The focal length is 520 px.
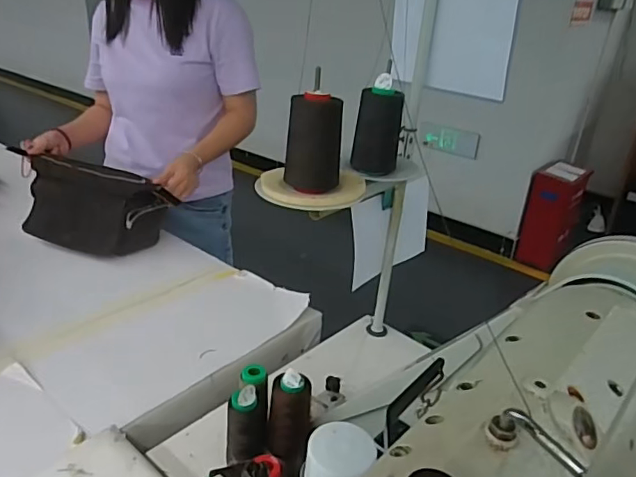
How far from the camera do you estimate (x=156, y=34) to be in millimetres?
1136

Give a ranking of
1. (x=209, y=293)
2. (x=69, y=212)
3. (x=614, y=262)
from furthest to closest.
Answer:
(x=69, y=212) > (x=209, y=293) > (x=614, y=262)

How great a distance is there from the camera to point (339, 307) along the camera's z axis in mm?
1474

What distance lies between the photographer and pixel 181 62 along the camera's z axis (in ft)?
3.840

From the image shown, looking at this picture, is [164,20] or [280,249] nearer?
[164,20]

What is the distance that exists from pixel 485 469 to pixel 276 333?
711 mm

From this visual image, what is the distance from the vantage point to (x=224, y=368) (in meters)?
0.811

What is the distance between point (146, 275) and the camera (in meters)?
1.052

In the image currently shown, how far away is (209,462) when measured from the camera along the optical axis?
64.9 cm

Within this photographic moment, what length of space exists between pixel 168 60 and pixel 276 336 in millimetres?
676

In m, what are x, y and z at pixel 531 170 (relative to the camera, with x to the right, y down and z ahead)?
(1.098, -0.353, 2.692)

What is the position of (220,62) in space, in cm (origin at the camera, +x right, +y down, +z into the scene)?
(-22.2, -40.3, 119.4)

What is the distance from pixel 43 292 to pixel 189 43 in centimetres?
61.1

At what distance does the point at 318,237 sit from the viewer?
1.492 metres

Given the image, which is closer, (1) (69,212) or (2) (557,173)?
(1) (69,212)

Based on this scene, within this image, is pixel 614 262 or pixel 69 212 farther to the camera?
pixel 69 212

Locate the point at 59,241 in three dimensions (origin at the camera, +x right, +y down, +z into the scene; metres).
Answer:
(-0.548, 0.007, 1.108)

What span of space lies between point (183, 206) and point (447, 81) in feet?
2.545

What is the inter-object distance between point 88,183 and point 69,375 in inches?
18.76

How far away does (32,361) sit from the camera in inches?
31.04

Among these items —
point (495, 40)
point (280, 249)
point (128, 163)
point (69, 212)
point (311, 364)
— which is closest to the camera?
point (495, 40)

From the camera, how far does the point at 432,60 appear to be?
0.721 metres

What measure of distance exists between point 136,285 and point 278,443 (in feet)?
1.663
